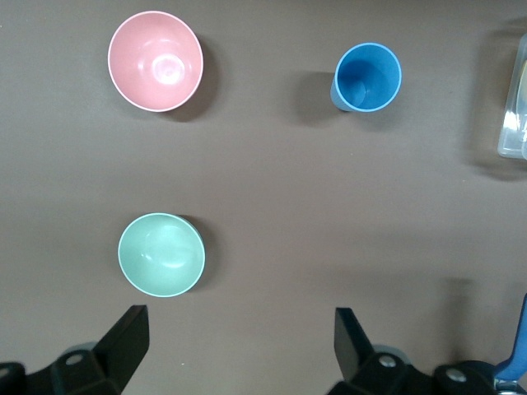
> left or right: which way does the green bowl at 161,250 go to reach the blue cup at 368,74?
right
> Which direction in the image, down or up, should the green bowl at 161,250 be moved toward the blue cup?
up
